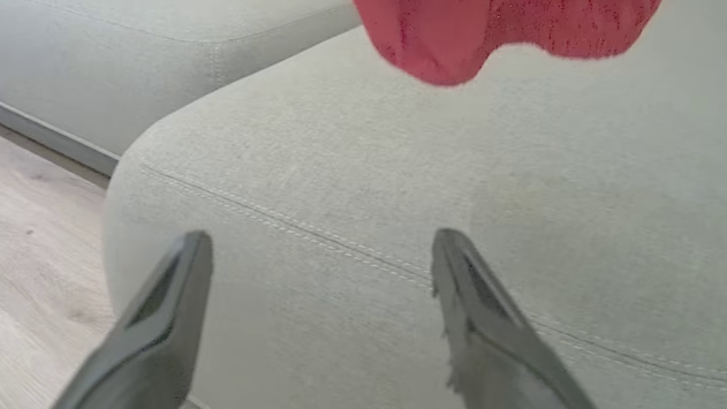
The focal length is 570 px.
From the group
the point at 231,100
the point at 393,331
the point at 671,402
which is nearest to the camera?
the point at 671,402

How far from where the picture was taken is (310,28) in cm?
87.7

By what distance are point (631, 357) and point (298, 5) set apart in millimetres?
734

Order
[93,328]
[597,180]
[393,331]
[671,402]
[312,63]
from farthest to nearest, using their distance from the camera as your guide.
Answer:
[93,328] → [312,63] → [597,180] → [393,331] → [671,402]

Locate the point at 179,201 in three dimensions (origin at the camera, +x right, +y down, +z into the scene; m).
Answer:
(-0.153, -0.003, 0.458)

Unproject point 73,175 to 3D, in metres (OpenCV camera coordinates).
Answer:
(-0.576, -0.058, 1.083)

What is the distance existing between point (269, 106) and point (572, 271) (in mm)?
300

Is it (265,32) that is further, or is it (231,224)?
(265,32)

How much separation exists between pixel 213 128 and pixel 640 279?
1.162ft

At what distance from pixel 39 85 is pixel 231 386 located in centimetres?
78.5

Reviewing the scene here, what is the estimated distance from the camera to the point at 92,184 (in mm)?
1055

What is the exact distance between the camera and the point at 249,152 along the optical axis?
46.2 cm

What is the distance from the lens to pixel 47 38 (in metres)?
0.92

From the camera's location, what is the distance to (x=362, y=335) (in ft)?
1.25

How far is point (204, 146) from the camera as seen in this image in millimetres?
478

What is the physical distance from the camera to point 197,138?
1.606 feet

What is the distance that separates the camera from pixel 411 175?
426mm

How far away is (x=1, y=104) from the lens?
1.11 metres

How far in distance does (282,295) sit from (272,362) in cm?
6.5

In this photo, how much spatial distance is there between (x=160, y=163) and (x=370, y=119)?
7.35 inches

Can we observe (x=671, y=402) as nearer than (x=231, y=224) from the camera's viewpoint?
Yes

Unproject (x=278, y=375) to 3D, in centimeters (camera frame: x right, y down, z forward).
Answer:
(-6.7, 13.2, 44.0)

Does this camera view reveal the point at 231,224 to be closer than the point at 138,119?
Yes
